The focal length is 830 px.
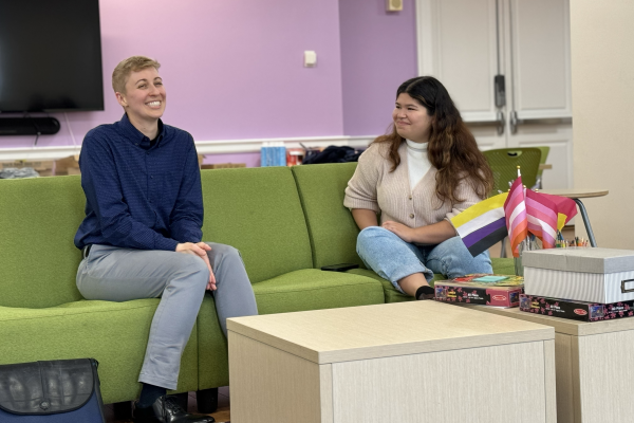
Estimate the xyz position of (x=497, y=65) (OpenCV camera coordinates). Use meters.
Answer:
(1.58, -1.28, 7.29)

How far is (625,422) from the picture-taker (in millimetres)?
1785

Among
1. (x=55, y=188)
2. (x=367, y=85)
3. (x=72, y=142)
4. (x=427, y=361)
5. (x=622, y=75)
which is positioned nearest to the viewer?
(x=427, y=361)

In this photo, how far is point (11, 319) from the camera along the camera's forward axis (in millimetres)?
2357

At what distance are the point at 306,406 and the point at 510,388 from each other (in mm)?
421

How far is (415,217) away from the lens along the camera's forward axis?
3111mm

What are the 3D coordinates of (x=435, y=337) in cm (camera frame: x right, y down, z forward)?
(23, 25, 164)

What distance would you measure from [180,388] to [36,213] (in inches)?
31.9

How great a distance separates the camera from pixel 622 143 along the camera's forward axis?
406 cm

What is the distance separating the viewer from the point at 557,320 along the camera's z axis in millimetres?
1778

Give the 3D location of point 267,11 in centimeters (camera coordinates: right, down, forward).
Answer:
(-37, -150, 626)

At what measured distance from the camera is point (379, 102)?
693 centimetres

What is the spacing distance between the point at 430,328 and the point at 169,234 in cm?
137

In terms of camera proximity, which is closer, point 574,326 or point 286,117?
point 574,326

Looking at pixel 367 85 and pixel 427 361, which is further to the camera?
pixel 367 85

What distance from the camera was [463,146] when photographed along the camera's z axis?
124 inches

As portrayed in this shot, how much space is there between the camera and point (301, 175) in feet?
11.1

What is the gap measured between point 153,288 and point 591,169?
8.49 feet

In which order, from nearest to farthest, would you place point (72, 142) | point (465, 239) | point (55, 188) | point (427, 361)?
point (427, 361), point (465, 239), point (55, 188), point (72, 142)

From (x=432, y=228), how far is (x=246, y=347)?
4.26 feet

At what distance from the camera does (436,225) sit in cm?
304

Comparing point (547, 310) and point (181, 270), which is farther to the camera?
point (181, 270)

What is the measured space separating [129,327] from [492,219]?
1.10 metres
